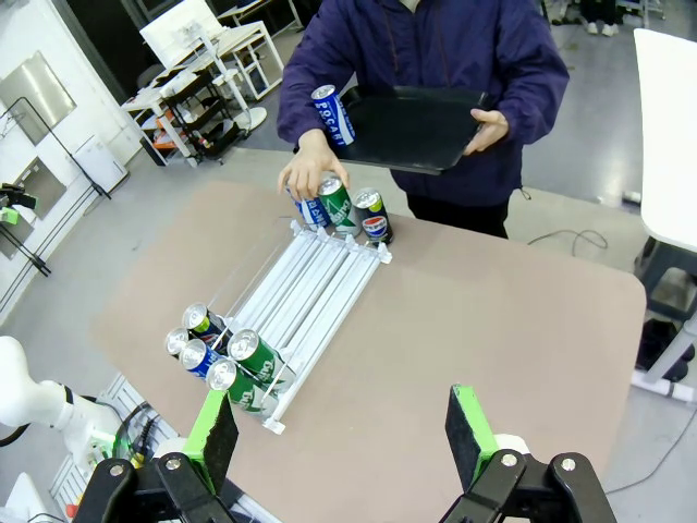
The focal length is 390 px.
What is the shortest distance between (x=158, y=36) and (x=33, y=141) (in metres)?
1.638

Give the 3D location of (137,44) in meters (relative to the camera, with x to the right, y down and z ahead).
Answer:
(-2.196, -2.371, 3.212)

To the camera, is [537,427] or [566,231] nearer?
[537,427]

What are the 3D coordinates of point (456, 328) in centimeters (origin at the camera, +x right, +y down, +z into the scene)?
(17.1, 8.8, 61.4)

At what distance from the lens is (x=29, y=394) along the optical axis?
62.2cm

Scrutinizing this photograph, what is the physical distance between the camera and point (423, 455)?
1.688ft

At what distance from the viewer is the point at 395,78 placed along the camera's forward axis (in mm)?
745

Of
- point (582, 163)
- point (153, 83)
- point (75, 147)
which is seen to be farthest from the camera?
point (75, 147)

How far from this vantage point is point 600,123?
197.8cm

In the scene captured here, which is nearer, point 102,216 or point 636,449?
point 636,449

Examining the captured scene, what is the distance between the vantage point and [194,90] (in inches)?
102.47

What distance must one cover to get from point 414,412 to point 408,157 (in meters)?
0.413

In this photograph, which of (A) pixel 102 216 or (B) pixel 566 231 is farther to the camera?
(A) pixel 102 216

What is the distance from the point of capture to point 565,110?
2.125 m

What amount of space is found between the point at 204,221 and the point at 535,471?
1053 millimetres

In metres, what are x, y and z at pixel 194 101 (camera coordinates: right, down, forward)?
(-1.234, -1.360, 2.792)

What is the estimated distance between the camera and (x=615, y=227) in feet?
5.165

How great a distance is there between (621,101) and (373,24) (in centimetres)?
234.6

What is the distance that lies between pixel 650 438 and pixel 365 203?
1330 mm

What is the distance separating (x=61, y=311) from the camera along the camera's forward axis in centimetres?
257.9

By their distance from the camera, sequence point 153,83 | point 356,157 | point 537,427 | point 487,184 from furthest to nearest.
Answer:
1. point 153,83
2. point 487,184
3. point 356,157
4. point 537,427

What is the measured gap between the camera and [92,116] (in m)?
3.126

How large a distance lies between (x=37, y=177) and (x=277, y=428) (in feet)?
12.630
